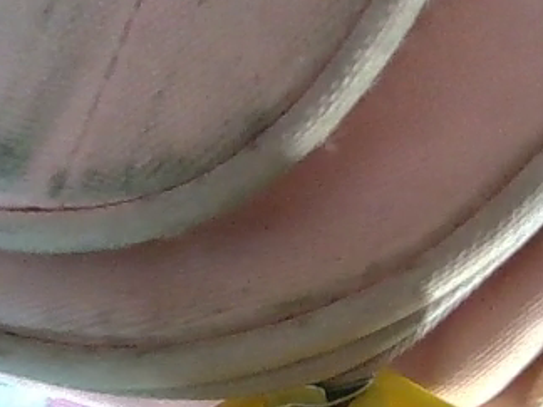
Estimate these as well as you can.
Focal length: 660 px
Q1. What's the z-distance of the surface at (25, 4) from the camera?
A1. 0.065 m

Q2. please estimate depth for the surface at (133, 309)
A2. 0.071 m

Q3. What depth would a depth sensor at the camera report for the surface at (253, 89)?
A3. 0.063 m

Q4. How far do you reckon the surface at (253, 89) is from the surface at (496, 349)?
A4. 0.053 m

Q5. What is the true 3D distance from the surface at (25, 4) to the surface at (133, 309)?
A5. 0.032 m

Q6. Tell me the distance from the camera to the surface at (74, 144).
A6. 0.065 m

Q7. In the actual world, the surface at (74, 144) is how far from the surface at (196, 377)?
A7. 0.027 m

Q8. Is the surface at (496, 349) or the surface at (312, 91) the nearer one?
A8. The surface at (312, 91)

